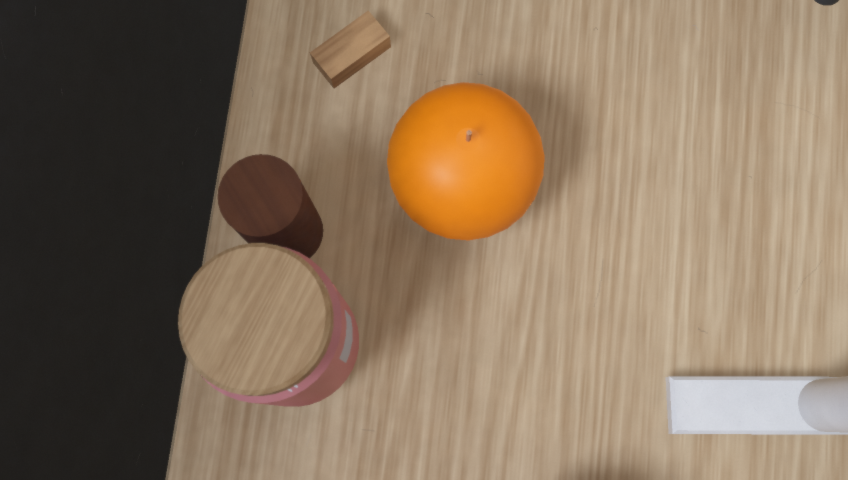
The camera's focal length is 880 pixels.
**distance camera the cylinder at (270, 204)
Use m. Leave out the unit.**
0.415

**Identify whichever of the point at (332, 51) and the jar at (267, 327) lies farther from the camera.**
point at (332, 51)

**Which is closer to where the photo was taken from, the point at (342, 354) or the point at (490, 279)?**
point at (342, 354)

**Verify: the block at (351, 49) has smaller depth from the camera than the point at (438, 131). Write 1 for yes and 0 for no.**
0

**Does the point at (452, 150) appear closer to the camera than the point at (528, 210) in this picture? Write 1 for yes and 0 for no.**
1

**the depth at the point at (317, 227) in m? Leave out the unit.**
0.472

